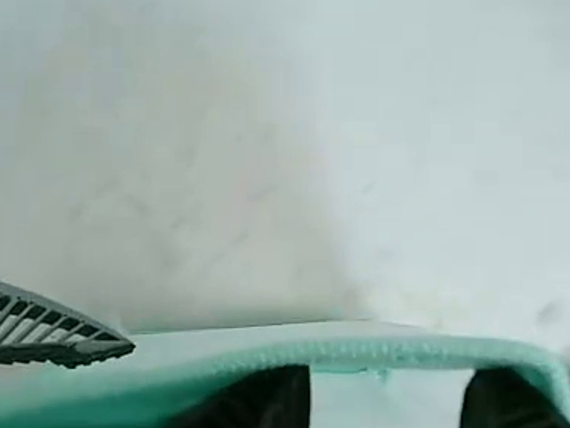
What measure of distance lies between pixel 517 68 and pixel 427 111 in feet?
0.16

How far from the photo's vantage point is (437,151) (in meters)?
0.31

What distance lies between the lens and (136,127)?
0.970ft

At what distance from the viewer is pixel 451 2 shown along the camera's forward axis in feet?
1.05

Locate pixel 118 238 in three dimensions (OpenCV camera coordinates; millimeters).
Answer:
(-69, 10, 289)

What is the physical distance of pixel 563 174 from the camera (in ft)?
1.04

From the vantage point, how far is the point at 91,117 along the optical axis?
294mm

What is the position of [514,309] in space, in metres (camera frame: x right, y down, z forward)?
(0.106, 0.044, 0.308)

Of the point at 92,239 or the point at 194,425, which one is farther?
the point at 92,239

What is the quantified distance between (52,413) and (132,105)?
0.590ft

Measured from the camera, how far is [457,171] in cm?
31.2

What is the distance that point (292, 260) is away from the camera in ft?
0.98

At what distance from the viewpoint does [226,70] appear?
30.3 centimetres

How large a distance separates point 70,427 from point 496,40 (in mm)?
263

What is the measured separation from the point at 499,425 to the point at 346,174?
20.4 centimetres

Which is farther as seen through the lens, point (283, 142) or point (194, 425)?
point (283, 142)

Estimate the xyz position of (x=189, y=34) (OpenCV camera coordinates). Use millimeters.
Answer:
(-41, -77, 303)

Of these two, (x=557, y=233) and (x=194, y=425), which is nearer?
(x=194, y=425)

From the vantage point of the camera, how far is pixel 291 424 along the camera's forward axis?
0.412 ft

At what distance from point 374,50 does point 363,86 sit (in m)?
0.02

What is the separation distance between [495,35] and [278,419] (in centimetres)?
25.6
